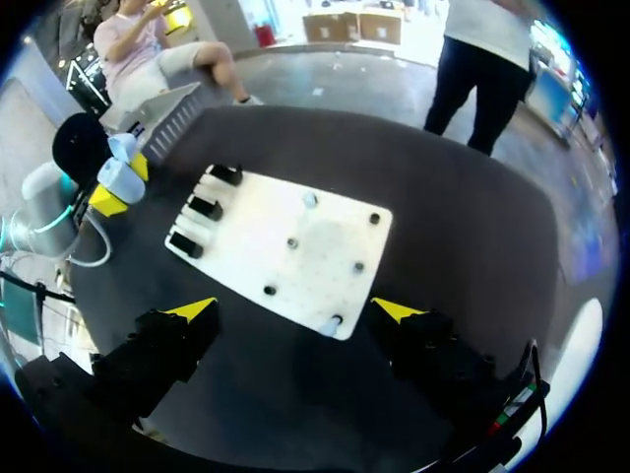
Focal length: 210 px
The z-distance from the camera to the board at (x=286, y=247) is 0.243 meters.
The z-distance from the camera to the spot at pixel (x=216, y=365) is 0.208 meters.
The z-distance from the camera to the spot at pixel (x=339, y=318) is 0.195 meters.
